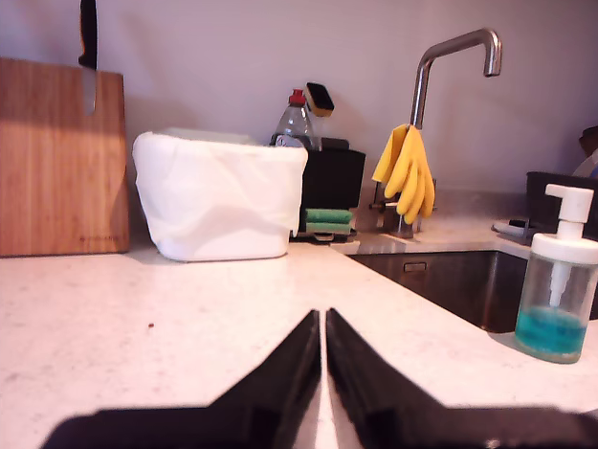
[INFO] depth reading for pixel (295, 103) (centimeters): 87.9
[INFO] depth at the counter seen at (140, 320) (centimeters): 43.2
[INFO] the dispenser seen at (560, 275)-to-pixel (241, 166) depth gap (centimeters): 23.3
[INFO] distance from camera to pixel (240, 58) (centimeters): 85.2
